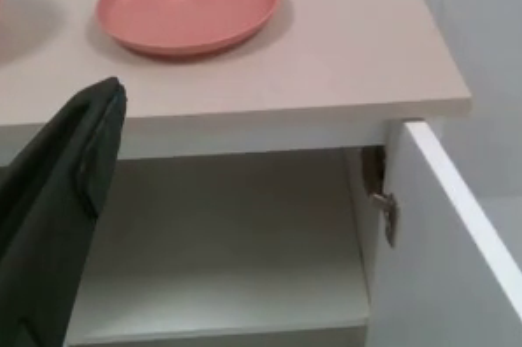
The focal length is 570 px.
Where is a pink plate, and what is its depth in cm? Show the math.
Position in the image: (190, 6)
Endpoints: (97, 7), (275, 7)
Size in the image = 275 − 97 = 178 px
True size ≈ 16.6 cm
Depth = focal length × true size / size in the image = 570 × 16.6 / 178 = 53.2 cm
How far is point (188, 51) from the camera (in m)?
0.477
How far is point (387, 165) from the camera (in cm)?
49.6
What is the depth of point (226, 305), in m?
0.705
